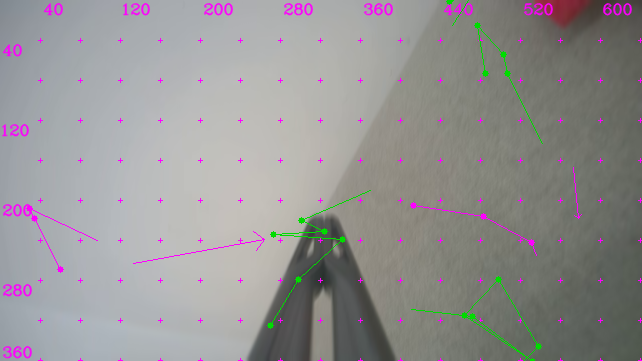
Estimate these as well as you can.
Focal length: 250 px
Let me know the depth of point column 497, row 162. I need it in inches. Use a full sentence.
Looking through the camera, point column 497, row 162 is about 6.4 in away.
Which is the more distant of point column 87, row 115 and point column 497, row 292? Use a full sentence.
Looking at point column 87, row 115 and point column 497, row 292, the one further back is point column 87, row 115.
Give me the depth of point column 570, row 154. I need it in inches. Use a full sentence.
In camera coordinates, point column 570, row 154 has a depth of 4.9 in.
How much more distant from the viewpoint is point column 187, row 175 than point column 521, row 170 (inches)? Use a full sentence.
The difference in camera distance, point column 187, row 175 minus point column 521, row 170, is 16.7 in.
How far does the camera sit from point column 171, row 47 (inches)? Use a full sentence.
As far as I can tell, point column 171, row 47 is 16.6 in from the camera.
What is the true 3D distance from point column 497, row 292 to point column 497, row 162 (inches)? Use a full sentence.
As the crow flies, point column 497, row 292 to point column 497, row 162 is 3.2 in.
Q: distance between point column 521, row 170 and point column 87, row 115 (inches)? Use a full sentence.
From point column 521, row 170 to point column 87, row 115 it is 24.5 in.
